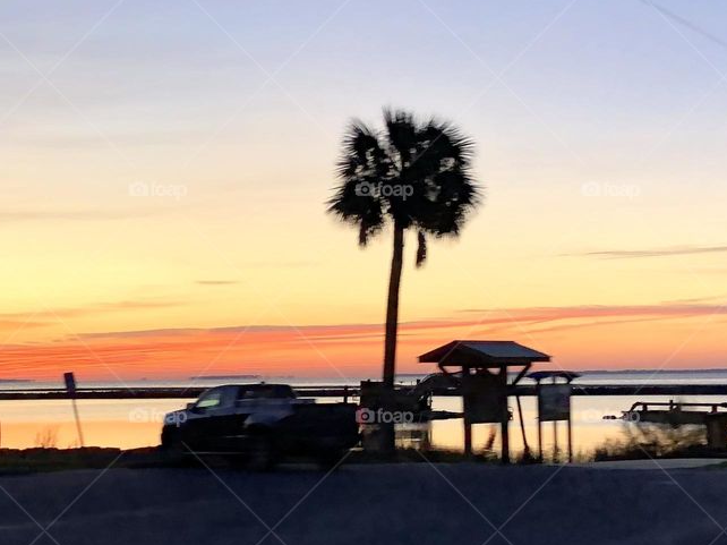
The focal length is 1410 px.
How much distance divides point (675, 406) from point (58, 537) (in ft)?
122

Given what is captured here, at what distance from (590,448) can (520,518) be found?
21.1 meters

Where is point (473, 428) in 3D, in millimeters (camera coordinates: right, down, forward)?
(4610, 6525, 58785)

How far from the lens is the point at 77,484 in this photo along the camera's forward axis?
969 inches

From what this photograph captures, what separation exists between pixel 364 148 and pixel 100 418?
137 ft

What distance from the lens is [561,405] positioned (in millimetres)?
32940

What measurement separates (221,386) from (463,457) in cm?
607

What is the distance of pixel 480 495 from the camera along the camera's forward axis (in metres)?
21.1

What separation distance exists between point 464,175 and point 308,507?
23.9 m

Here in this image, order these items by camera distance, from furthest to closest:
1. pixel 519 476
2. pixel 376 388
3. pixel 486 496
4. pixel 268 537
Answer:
pixel 376 388 > pixel 519 476 > pixel 486 496 > pixel 268 537

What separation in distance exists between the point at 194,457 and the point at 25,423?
4341cm

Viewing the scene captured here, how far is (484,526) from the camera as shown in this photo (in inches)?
661

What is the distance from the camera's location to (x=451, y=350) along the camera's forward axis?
33.7 meters

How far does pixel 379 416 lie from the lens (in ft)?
113

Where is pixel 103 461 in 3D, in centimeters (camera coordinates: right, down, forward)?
(-565, 411, 3060)

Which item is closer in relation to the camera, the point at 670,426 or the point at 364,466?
the point at 364,466

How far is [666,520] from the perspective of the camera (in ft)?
57.9

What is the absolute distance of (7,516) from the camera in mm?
18824

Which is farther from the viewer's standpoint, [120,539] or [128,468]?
[128,468]

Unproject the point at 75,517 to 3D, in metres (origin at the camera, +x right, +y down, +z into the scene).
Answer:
(-3.78, 3.21, 18.46)

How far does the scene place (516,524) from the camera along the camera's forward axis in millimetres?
17077

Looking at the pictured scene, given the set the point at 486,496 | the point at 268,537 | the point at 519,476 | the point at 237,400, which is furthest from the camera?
the point at 237,400

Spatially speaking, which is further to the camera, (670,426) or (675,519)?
(670,426)
